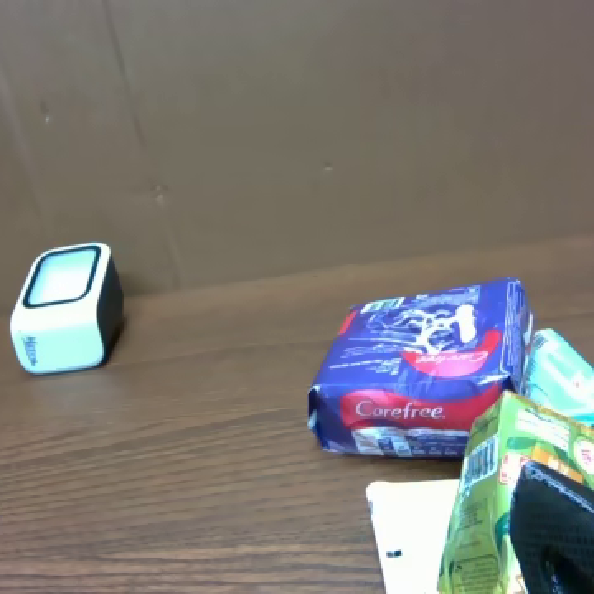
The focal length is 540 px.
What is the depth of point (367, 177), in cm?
58.0
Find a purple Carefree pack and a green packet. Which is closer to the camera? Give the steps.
Purple Carefree pack: at (424, 362), depth ≈ 31.7 cm
Green packet: at (520, 431), depth ≈ 23.5 cm
Depths: 23.5 < 31.7
Closer to the camera: green packet
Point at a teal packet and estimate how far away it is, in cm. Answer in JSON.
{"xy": [568, 386], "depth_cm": 33.3}
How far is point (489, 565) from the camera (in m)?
0.204
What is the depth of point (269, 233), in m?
0.619
